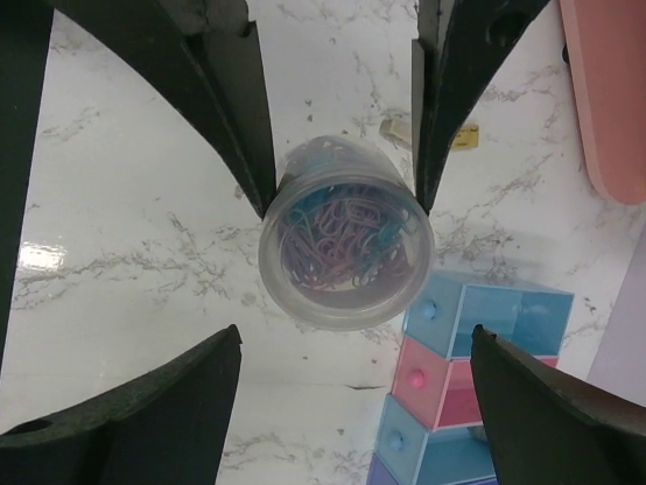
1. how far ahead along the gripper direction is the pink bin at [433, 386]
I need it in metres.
0.126 metres
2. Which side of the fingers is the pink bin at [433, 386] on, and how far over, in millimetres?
75 millimetres to the right
